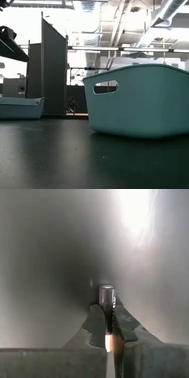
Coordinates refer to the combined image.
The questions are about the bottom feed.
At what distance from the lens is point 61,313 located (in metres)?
0.112

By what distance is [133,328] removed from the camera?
7.4 centimetres

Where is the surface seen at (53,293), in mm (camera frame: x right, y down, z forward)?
(-26, 6, 108)

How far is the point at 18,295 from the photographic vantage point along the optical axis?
0.107 metres

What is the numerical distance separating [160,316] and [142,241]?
0.051 metres

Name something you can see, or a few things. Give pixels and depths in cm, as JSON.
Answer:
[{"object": "black table", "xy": [150, 236], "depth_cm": 10.2}]

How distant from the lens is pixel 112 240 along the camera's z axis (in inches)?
3.99

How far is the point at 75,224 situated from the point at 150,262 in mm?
50

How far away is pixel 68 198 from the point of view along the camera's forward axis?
0.313 ft

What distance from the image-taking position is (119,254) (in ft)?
0.340

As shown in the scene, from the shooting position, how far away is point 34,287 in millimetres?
107

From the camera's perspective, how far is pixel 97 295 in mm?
111

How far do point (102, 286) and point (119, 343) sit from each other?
0.149 ft

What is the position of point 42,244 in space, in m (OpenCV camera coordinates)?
(-0.031, -0.023, 0.100)

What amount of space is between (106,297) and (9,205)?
0.255ft
